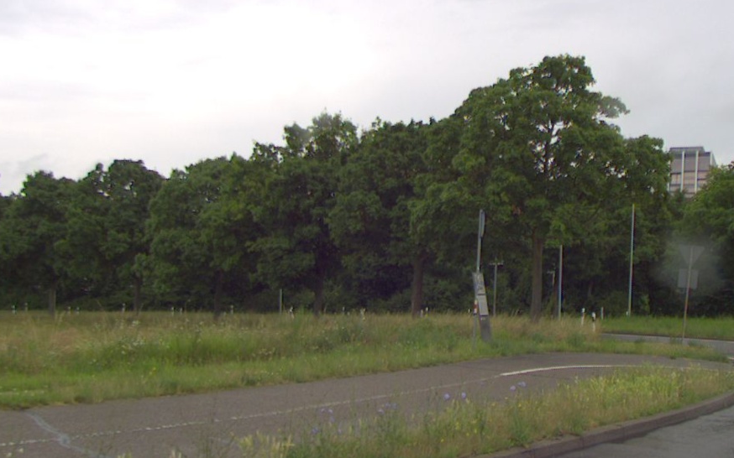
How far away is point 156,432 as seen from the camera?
755cm

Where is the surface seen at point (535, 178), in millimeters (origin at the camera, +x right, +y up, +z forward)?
(6145, 1759, 30734)

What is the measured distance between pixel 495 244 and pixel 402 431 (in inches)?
1106

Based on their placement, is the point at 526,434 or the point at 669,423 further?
the point at 669,423

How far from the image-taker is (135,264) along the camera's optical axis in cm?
6057

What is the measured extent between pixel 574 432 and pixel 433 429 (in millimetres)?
1777

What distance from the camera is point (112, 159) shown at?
234ft

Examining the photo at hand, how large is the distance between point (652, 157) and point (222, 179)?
36.2 metres

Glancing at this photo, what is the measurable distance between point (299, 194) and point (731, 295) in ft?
146

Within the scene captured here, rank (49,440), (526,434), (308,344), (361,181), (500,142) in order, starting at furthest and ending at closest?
(361,181) > (500,142) > (308,344) > (526,434) > (49,440)

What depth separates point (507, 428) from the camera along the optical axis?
810 cm

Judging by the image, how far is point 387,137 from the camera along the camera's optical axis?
141ft

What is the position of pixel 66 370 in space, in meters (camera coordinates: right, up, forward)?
(-4.12, -1.87, 11.34)

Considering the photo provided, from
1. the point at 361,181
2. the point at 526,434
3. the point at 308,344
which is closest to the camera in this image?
the point at 526,434

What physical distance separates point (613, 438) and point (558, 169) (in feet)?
92.9

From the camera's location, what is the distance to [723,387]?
1319 centimetres

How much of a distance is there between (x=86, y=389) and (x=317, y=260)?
41.6 metres

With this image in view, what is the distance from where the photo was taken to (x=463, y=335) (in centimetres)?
2089

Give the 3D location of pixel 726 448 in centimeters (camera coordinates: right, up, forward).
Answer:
(362, -213, 820)

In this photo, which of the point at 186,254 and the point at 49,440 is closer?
the point at 49,440

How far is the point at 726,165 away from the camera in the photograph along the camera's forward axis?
75947 mm

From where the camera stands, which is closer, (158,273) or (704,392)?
(704,392)

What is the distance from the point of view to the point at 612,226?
6816 cm
